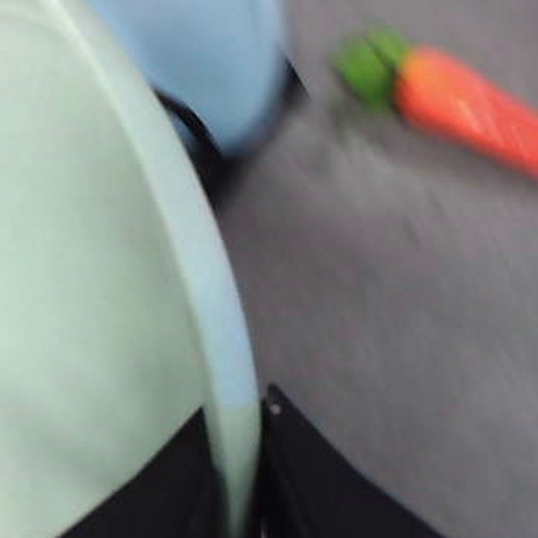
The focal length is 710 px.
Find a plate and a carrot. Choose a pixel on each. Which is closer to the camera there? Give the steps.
Plate: at (30, 311), depth: about 17.8 cm
Carrot: at (436, 92), depth: about 40.4 cm
Compare the depths: 17.8 < 40.4
Closer: plate
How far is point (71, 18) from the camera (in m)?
0.103
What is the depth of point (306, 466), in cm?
9.8
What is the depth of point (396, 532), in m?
0.082
